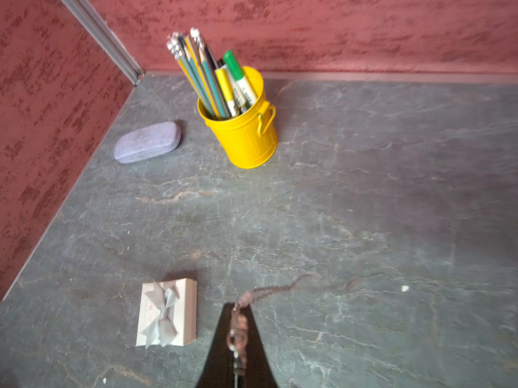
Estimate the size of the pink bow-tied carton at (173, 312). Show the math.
Physical size ≈ 8.0 cm
Endpoints: (139, 312), (196, 313)
Size in the image = √((196 - 139)² + (313 - 312)²) = 57 px
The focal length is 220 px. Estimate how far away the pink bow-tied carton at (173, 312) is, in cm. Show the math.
Depth = focal length × physical size / size in the image = 220 × 8.0 / 57 = 30.9 cm
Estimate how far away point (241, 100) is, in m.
0.32
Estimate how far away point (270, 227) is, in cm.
32.5
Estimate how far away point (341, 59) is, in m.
0.39
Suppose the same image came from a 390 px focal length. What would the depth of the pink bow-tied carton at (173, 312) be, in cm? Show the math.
Depth = focal length × physical size / size in the image = 390 × 8.0 / 57 = 54.7 cm
